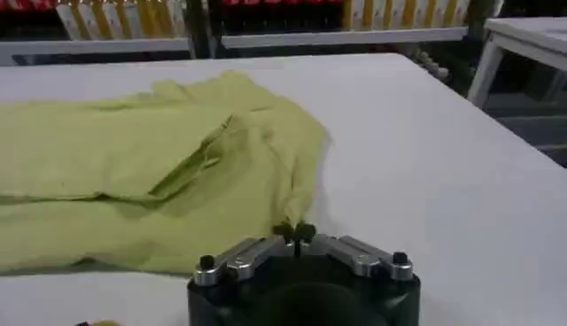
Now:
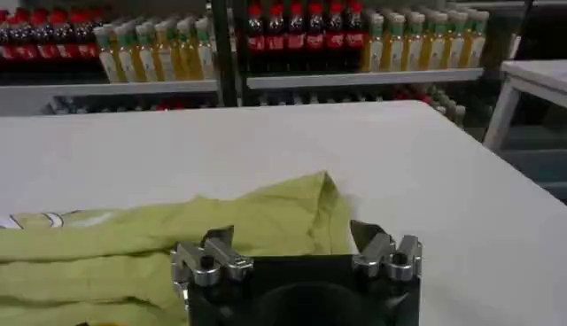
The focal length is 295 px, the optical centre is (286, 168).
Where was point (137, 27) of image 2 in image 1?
out of view
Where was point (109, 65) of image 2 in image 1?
[68, 19]
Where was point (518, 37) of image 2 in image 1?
out of view
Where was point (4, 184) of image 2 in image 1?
out of view
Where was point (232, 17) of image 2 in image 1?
out of view
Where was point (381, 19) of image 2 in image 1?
out of view
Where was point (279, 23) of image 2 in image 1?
out of view
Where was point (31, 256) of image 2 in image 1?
out of view
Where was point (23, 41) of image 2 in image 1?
out of view
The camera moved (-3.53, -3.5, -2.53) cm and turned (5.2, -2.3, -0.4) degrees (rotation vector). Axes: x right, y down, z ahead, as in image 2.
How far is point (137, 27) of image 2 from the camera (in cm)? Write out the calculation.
Match in image 1: out of view, so can't triangulate
Depth by eye ≈ 105.0 cm
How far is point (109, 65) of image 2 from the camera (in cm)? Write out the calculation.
Match in image 1: (68, 19)
Lens distortion: small
Corrected for the turn = (68, 19) rotated by (-5.2, 2.3, 0.4) degrees = (95, 53)
Parallax in x = 95 − 109 = -14 px
Pixels from centre = 95 − 286 = -191 px
Depth = (focal length × move right − pixels from centre × move ahead) ÷ parallax = (295 × (-3.53) − (-191) × (-2.53)) ÷ (-14) = (-1041.35 − 483.23) ÷ (-14) = -1524.58 ÷ (-14) = 108.9 cm
